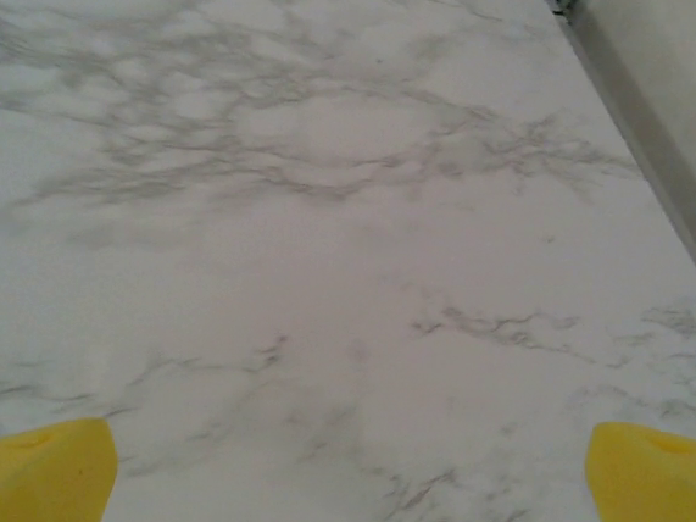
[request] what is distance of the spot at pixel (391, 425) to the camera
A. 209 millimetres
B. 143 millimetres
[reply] A. 209 millimetres
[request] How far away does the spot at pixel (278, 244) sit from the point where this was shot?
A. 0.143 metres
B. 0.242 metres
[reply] B. 0.242 metres
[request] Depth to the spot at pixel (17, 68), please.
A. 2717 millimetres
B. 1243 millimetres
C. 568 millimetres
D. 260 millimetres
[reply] D. 260 millimetres
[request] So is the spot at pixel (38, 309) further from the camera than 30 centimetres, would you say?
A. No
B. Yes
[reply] A. No
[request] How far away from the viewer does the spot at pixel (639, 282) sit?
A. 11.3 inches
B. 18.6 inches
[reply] A. 11.3 inches
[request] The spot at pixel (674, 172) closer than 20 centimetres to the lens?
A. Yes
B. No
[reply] B. No
